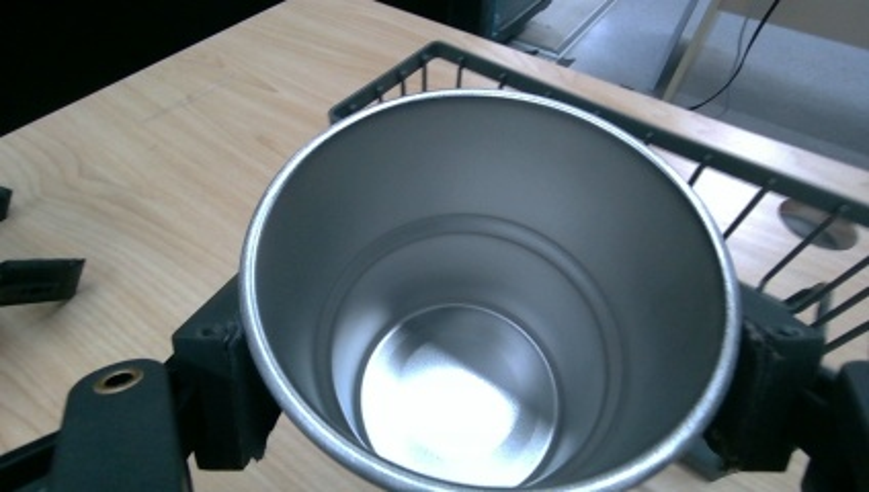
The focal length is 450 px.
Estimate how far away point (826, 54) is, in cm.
174.6
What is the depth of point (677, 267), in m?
0.07
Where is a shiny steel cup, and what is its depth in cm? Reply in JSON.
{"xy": [490, 300], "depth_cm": 13.2}
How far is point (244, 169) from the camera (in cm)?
33.3
